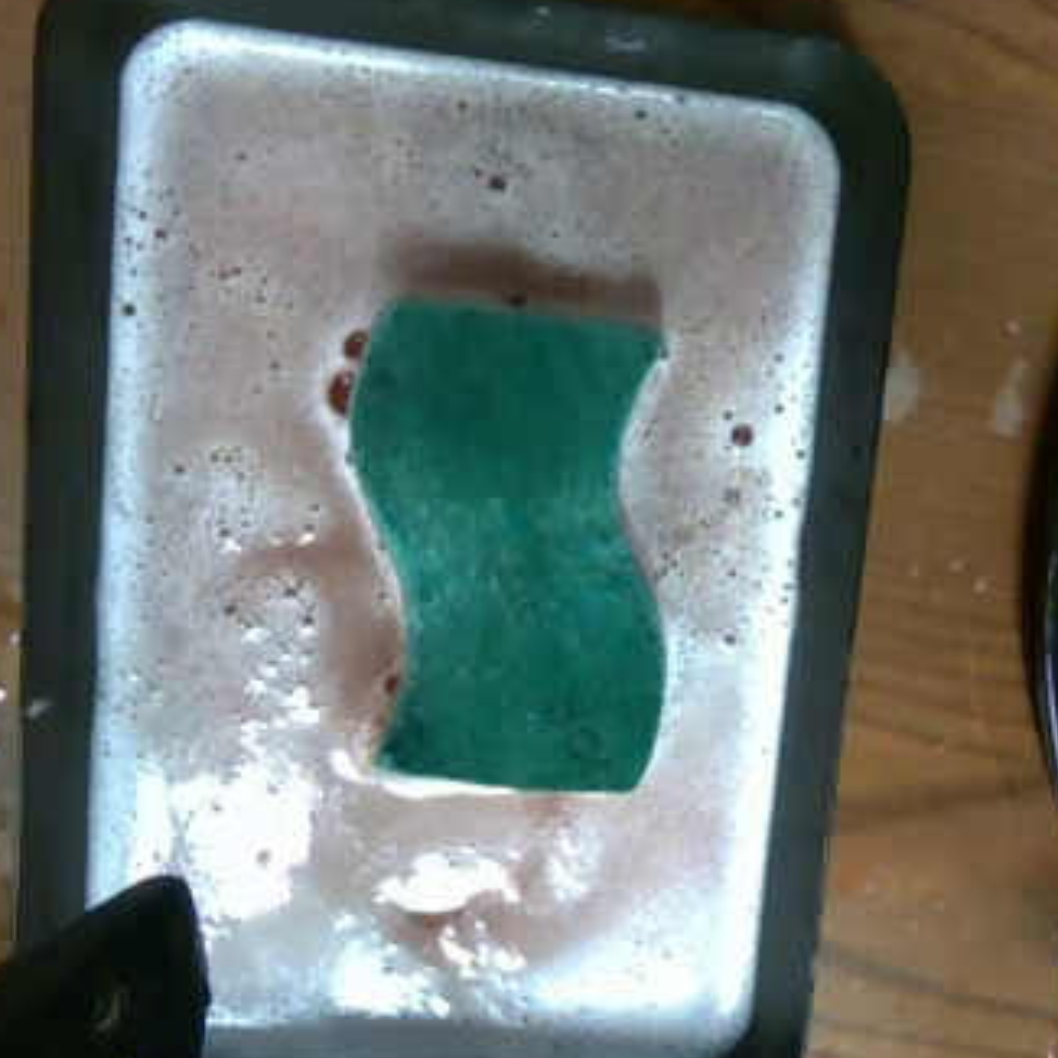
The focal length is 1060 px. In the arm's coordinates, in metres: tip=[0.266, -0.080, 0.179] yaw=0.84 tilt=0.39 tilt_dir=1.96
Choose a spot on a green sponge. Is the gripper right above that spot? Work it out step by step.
Green sponge: pixel (496, 389)
Going straight down, the gripper lands at: (517, 637)
Offset right in the image: about -0.005 m
Offset up in the image: about 0.058 m
Image right, in the arm's axes = (cos(yaw), sin(yaw)) = (cos(0.84), sin(0.84)) = (0.667, 0.745)
Image up, in the arm's axes = (-sin(yaw), cos(yaw)) = (-0.745, 0.667)
Move = offset right * image right + offset up * image up = -0.005 * (0.667, 0.745) + 0.058 * (-0.745, 0.667) = (-0.047, 0.035) m
Goal = tip + move = (0.266, -0.080) + (-0.047, 0.035) = (0.219, -0.045) m
Distance to move = sqrt((-0.047)^2 + 0.035^2) = 0.059 m
Lined up (within 0.02 m)? 0.059 >= 0.02, so no
